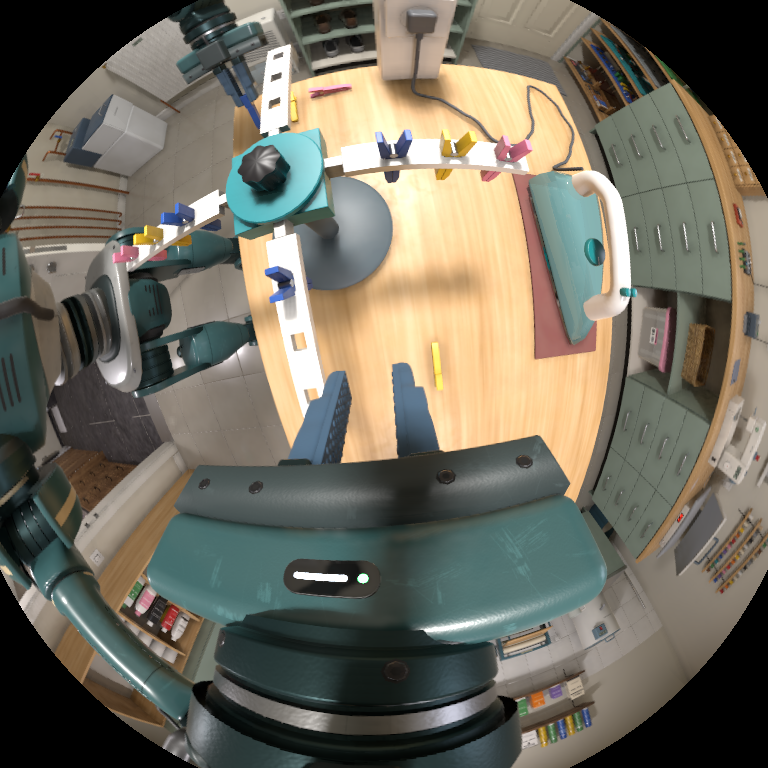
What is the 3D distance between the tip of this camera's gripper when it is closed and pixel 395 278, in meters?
0.250

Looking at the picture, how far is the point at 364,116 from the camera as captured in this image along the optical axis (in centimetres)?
25.1

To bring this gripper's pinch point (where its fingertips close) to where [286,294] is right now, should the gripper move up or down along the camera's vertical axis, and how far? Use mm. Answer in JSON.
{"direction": "up", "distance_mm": 57}

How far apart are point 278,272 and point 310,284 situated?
0.064 m

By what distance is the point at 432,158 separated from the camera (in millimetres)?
131

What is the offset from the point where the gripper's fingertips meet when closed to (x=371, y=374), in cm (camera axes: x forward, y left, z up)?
(24.8, 1.2, 1.3)

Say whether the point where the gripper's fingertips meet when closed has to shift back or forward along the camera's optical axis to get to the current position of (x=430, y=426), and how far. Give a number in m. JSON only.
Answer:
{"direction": "back", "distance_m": 0.059}

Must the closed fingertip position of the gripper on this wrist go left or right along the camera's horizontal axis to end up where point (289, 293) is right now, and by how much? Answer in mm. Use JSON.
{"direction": "left", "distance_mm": 56}

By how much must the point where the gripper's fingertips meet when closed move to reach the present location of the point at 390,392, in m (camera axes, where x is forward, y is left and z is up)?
(0.258, -0.018, -0.015)

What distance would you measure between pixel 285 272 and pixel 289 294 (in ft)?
0.051

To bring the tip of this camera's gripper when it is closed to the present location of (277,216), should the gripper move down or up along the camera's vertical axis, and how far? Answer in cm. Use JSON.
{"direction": "up", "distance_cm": 11.4}

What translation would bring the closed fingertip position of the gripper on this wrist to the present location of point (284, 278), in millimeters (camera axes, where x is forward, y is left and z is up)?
(2, 60, 70)

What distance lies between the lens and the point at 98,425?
5.115ft

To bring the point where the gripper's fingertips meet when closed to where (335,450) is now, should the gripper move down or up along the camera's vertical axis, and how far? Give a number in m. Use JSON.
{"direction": "down", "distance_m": 0.030}

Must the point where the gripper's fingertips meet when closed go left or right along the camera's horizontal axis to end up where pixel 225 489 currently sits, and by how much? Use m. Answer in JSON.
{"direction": "left", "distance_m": 0.038}

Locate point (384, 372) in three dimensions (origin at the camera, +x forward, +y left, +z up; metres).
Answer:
(0.399, -0.001, 0.018)

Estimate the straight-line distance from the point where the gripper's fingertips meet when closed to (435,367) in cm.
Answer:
24.4

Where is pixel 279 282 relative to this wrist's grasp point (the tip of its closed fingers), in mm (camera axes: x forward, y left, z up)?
(7, 65, 69)

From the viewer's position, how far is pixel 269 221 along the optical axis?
0.467 feet
